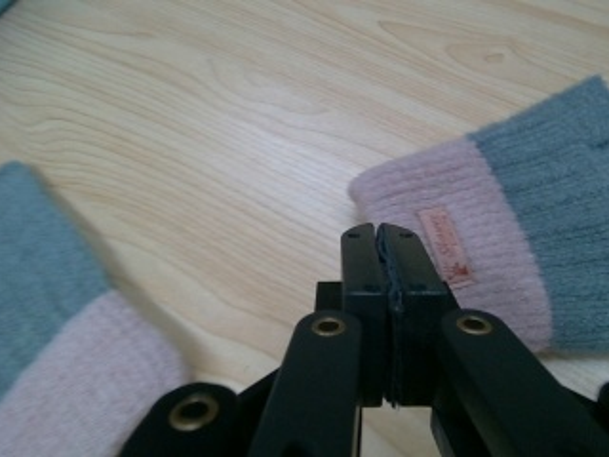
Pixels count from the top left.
- Estimate depth: the spot at <333, 197>. Report lengths in inches. Digits only.
= 7.1
- The spot at <590, 280> or the spot at <332, 23>, which one's closer?
= spot at <590, 280>
- Find a pink cuff and give the pixel.
= <457, 244>
